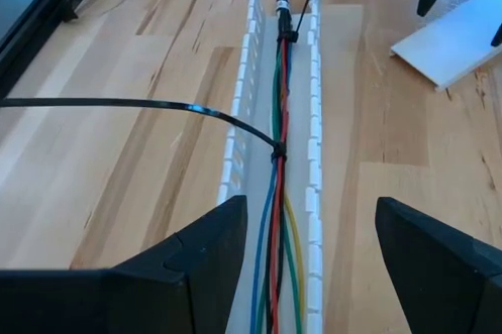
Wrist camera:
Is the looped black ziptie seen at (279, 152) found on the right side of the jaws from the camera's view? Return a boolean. false
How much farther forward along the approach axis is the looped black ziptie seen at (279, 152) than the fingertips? about 0.117 m
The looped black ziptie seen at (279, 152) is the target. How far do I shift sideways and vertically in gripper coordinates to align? left by 0.014 m, then down by 0.020 m
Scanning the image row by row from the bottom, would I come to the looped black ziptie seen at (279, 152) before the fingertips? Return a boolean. false
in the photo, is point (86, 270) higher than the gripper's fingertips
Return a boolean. false
